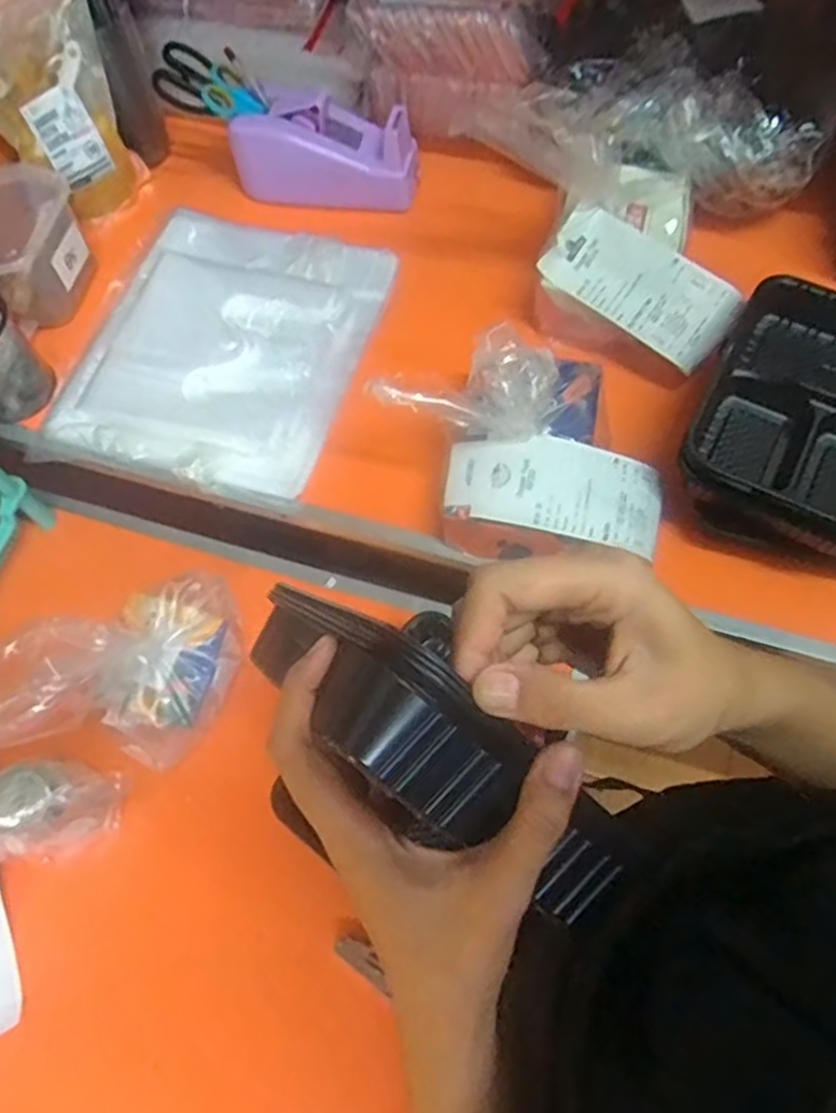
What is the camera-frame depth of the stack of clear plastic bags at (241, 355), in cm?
73.3
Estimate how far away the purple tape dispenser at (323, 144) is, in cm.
78.1
